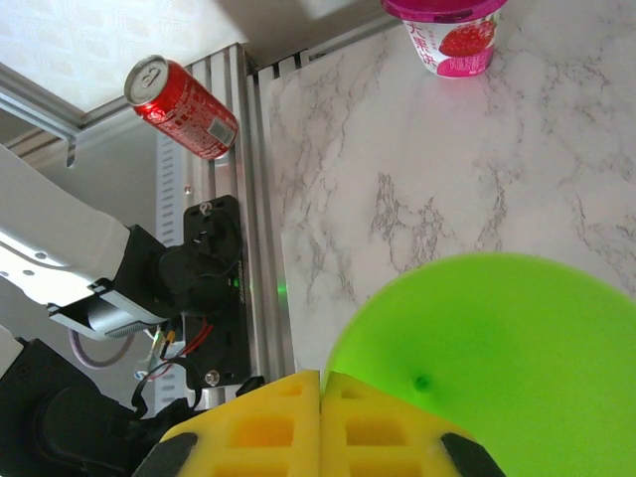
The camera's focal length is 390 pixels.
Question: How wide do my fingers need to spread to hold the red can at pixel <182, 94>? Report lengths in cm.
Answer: Maybe 6cm.

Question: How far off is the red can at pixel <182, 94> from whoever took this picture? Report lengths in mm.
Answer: The camera is 372mm from the red can at pixel <182, 94>.

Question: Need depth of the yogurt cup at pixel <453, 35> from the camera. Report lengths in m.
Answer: Depth: 0.31m.

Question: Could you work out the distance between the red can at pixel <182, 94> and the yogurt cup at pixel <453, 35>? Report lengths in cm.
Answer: It's about 25cm.

